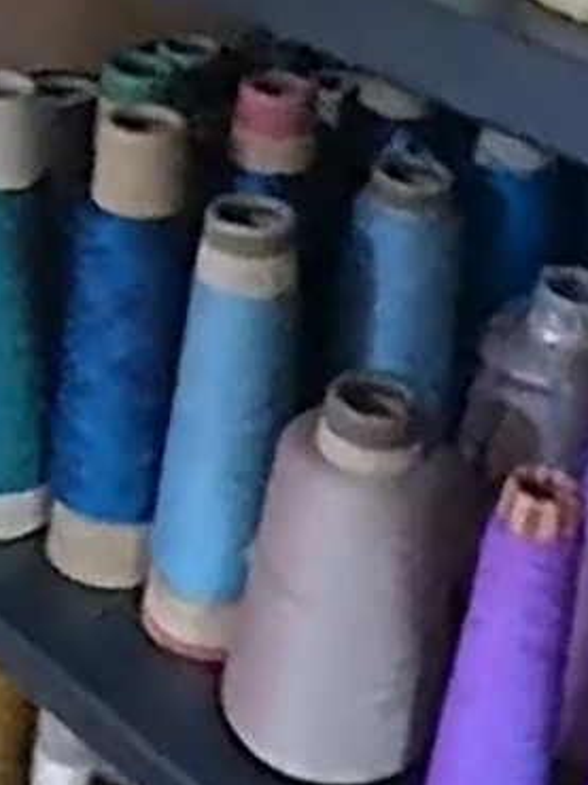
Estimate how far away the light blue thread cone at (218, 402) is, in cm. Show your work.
Opposite edges: (264, 198), (190, 660)
Real size ≈ 20.4 cm
Apparent size = √((264 - 190)² + (660 - 198)²) = 468 px
Focal length ≈ 1670 px
Distance from the camera = focal length · real size / apparent size = 1670 · 20.4 / 468 = 72.8 cm
